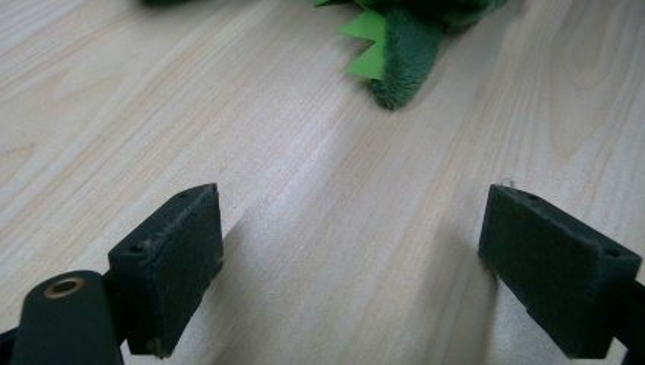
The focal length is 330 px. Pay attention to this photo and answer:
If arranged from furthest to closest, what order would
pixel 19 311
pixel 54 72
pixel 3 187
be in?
1. pixel 54 72
2. pixel 3 187
3. pixel 19 311

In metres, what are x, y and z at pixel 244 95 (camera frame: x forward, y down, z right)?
(0.133, -0.035, -0.032)

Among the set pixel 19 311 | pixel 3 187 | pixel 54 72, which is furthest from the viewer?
pixel 54 72

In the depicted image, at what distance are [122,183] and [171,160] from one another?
18mm

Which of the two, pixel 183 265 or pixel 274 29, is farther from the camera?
pixel 274 29

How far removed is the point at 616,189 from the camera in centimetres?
11.4

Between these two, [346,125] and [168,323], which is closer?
[168,323]

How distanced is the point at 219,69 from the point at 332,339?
0.373ft

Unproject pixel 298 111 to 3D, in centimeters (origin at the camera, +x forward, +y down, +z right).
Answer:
(12.9, -2.8, -0.9)

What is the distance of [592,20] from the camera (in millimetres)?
155

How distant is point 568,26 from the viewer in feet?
0.504

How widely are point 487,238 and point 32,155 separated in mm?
155

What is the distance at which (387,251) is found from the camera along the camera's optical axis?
0.104 metres

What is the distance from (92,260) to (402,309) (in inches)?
3.77

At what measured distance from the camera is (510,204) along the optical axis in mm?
77

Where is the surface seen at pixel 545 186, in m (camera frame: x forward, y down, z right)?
(0.114, 0.001, 0.078)

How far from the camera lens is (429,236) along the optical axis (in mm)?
106

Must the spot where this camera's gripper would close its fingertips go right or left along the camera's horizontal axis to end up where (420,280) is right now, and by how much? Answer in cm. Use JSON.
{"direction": "right", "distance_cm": 2.0}

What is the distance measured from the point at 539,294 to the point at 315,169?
0.074m

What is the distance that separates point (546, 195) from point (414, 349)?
7.0 centimetres

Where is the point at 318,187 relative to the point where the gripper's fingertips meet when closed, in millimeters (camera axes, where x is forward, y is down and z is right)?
(0, -6, -11)

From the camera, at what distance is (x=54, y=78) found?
5.40 inches

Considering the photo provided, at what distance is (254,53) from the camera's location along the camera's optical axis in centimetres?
14.4

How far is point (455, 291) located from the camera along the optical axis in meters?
0.098

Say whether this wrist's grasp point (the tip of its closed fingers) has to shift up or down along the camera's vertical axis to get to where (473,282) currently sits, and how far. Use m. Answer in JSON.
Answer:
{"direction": "down", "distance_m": 0.023}

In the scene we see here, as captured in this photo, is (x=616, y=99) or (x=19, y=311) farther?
(x=616, y=99)

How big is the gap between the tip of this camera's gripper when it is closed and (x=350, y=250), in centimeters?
1.7
